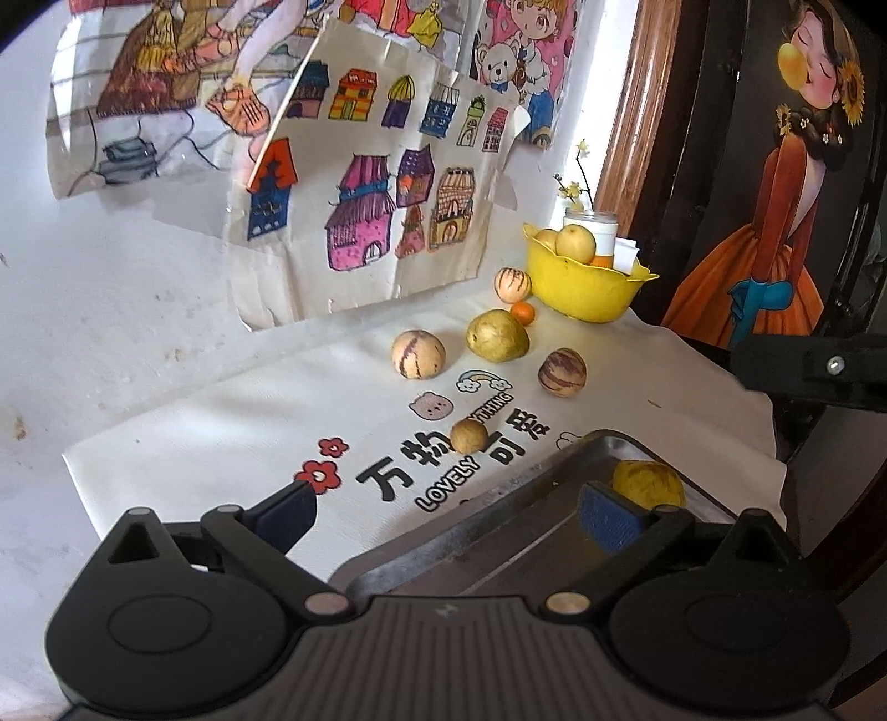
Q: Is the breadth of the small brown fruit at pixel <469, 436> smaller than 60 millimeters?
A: Yes
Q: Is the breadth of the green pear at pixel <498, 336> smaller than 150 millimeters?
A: Yes
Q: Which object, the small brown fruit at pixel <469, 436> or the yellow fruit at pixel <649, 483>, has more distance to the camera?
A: The small brown fruit
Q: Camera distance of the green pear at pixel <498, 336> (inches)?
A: ~16.1 inches
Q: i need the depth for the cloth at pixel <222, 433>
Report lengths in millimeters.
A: ~270 millimeters
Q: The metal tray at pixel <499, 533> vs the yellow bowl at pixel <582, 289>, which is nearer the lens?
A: The metal tray
